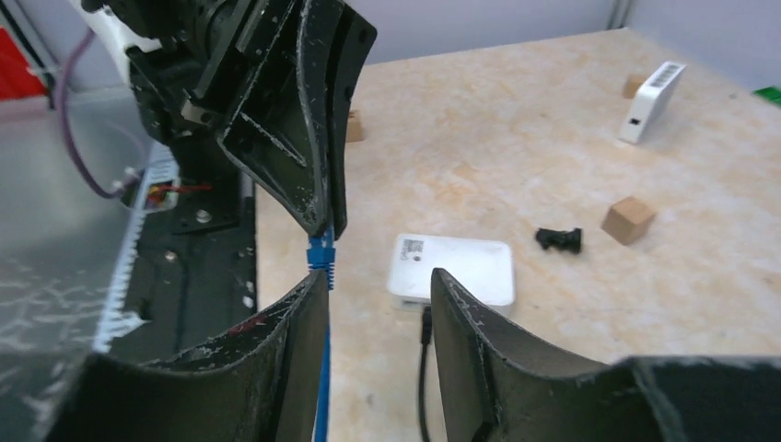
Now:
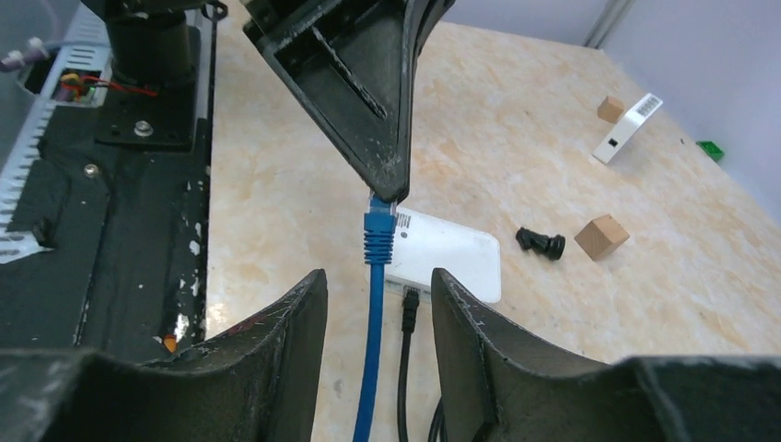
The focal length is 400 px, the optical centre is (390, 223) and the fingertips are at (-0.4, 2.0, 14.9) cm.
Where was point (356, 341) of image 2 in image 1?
[383, 359]
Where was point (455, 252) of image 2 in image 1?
[466, 265]
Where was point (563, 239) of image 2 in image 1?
[580, 231]
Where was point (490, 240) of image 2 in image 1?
[501, 247]
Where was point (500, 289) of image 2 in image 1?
[514, 291]
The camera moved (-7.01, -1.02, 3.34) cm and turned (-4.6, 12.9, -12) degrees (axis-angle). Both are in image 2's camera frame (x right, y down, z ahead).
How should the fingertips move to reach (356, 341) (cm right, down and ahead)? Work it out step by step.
Same point in image 1: (383, 359)
Lens distortion: small
Corrected for the turn = (383, 359) rotated by (4.6, -12.9, 12) degrees = (267, 315)
Disparity in x = 267 − 356 = -89 px
Pixels from centre = 267 − 390 = -123 px
Depth = (focal length × move right − pixels from centre × move ahead) ÷ disparity = (400 × (-7.01) − (-123) × 3.34) ÷ (-89) = (-2804 − (-410.82)) ÷ (-89) = -2393.18 ÷ (-89) = 26.9 cm
Right of the camera = (x − centre x) × depth ÷ focal length = (356 − 390) × 26.9 ÷ 400 = -2.3 cm
Down from the camera = (y − centre y) × depth ÷ focal length = (341 − 223) × 26.9 ÷ 400 = 7.9 cm
Offset = (right, down, depth) − fingertips = (-2.3, 7.9, 26.9) − (-0.4, 2.0, 14.9) = (-1.9, 5.9, 12.0) cm
Between the fingers? no
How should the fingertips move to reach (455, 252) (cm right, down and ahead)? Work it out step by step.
Same point in image 1: (466, 265)
Lens distortion: small
Corrected for the turn = (466, 265) rotated by (4.6, -12.9, 12) degrees = (369, 238)
Disparity in x = 369 − 455 = -86 px
Pixels from centre = 369 − 390 = -21 px
Depth = (focal length × move right − pixels from centre × move ahead) ÷ disparity = (400 × (-7.01) − (-21) × 3.34) ÷ (-86) = (-2804 − (-70.14)) ÷ (-86) = -2733.86 ÷ (-86) = 31.8 cm
Right of the camera = (x − centre x) × depth ÷ focal length = (455 − 390) × 31.8 ÷ 400 = 5.2 cm
Down from the camera = (y − centre y) × depth ÷ focal length = (252 − 223) × 31.8 ÷ 400 = 2.3 cm
Offset = (right, down, depth) − fingertips = (5.2, 2.3, 31.8) − (-0.4, 2.0, 14.9) = (5.6, 0.3, 16.9) cm
Between the fingers? no
